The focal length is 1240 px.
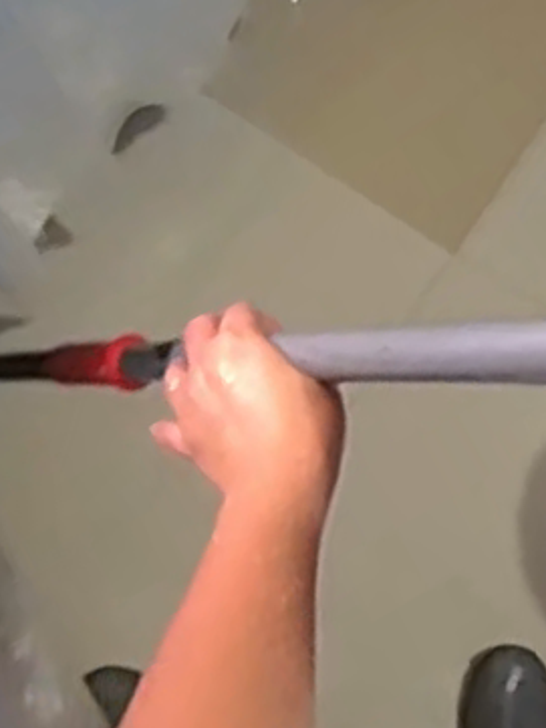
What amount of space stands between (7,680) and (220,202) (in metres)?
0.64

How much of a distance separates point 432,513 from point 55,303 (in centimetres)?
86.6

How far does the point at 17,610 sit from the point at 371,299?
57.0 centimetres

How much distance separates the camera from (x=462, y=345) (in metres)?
0.47

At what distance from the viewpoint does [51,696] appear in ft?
3.34

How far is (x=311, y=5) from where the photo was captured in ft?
5.62

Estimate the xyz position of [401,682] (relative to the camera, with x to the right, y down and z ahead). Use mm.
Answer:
(204, 499, 2053)

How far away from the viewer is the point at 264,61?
1705 mm

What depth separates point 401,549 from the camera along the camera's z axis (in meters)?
2.05

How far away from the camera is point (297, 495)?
52.3 centimetres

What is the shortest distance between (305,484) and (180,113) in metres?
0.91

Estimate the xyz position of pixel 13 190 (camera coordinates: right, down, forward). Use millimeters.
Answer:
(-216, -144, 1016)

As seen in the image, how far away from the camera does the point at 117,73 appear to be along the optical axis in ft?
3.49

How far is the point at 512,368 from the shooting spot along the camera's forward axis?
0.45m

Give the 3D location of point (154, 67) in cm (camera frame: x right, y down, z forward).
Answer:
(-11.0, -27.4, 112.3)

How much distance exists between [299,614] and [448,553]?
1.56 metres

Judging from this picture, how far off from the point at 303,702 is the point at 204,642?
0.04 meters

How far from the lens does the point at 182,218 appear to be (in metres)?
1.41
